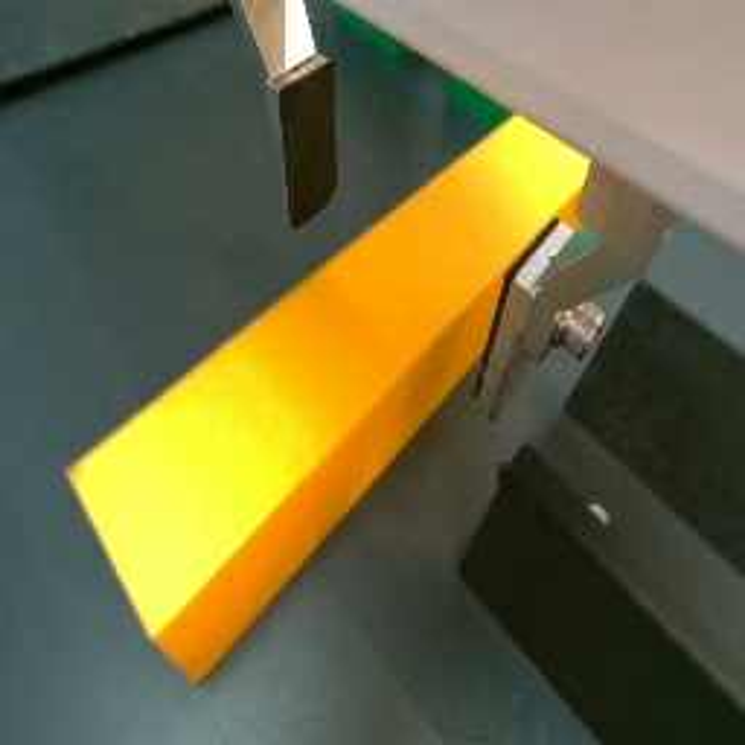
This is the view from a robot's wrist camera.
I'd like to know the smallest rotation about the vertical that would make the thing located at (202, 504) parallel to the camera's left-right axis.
about 45°

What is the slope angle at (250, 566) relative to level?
about 90°

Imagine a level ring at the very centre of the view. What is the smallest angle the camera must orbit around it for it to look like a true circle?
about 38°

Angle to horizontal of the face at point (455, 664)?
about 0°

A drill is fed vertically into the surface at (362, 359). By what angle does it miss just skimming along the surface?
about 90°

